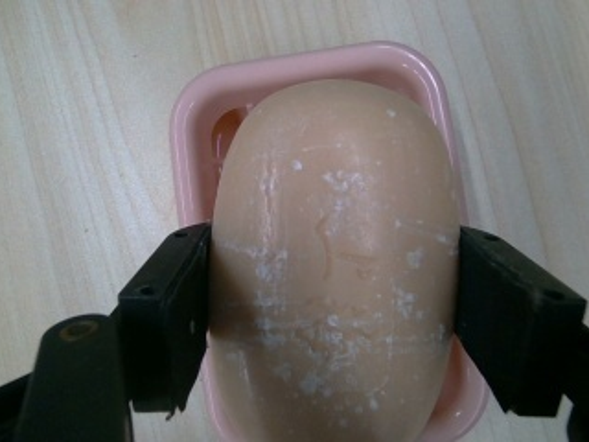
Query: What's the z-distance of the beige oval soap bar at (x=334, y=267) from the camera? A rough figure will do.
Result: 7 cm or so.
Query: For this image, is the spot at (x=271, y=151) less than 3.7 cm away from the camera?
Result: No
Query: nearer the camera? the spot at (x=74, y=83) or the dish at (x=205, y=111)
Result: the dish at (x=205, y=111)
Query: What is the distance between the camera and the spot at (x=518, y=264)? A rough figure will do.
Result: I'd estimate 7 cm.
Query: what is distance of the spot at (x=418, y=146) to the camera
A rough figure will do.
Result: Maybe 8 cm.
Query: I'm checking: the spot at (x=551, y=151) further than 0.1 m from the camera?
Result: Yes
